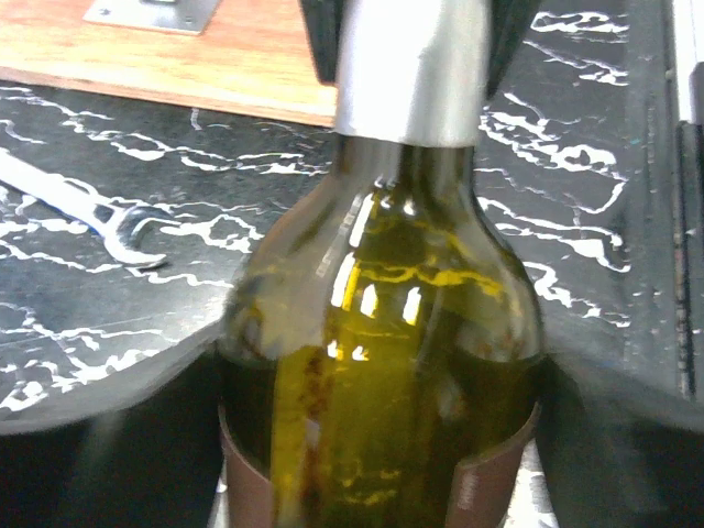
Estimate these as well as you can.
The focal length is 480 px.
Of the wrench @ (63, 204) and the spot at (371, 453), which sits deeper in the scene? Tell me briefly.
The wrench @ (63, 204).

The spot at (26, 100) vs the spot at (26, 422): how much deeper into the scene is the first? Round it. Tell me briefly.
It's 32 centimeters farther away.

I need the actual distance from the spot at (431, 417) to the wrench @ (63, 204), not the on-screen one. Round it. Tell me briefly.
About 33 centimeters.

